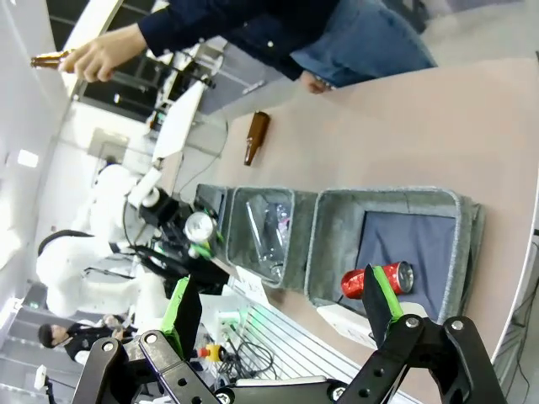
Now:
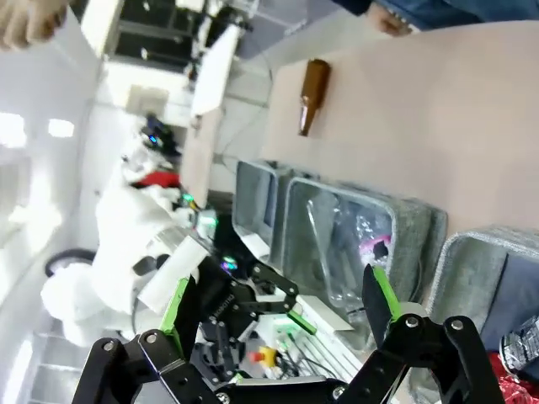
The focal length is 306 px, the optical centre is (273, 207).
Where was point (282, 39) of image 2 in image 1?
[241, 97]
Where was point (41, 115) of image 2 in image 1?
[14, 141]
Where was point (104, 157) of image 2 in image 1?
[63, 195]
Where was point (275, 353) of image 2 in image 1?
[219, 347]
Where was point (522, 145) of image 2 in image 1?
[375, 150]
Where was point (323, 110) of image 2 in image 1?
[263, 148]
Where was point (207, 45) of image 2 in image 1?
[170, 97]
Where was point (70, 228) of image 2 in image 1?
[26, 256]
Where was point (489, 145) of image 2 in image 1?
[357, 154]
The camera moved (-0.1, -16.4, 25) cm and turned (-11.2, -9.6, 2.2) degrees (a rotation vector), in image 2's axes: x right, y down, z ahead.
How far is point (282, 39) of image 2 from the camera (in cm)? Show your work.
Match in image 1: (241, 97)
Lens distortion: too large to triangulate
Depth ~ 295.1 cm
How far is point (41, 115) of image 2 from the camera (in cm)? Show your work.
Match in image 1: (14, 141)
Lens distortion: too large to triangulate
Depth ~ 270.9 cm
